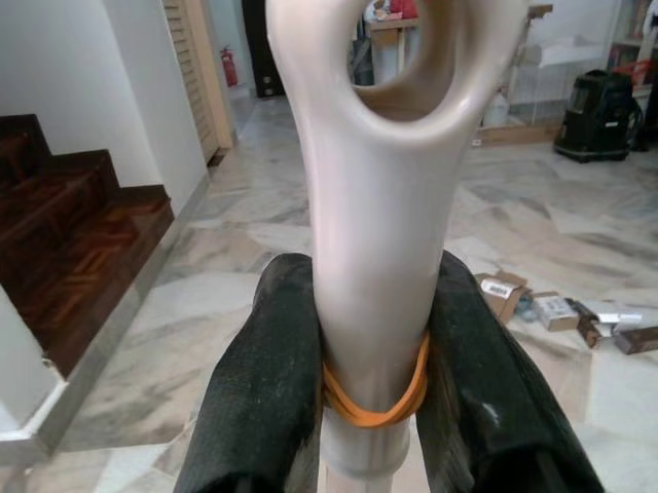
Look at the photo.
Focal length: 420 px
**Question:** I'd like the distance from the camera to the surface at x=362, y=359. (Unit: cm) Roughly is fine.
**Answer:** 7 centimetres

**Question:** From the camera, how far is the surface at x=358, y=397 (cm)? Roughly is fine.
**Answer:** 7 centimetres

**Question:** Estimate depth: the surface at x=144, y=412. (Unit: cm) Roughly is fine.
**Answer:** 104 centimetres

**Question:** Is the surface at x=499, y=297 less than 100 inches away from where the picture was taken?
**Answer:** Yep

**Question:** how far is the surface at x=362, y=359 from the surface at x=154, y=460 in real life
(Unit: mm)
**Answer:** 1049 millimetres

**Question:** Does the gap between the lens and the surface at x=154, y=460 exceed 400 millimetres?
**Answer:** Yep

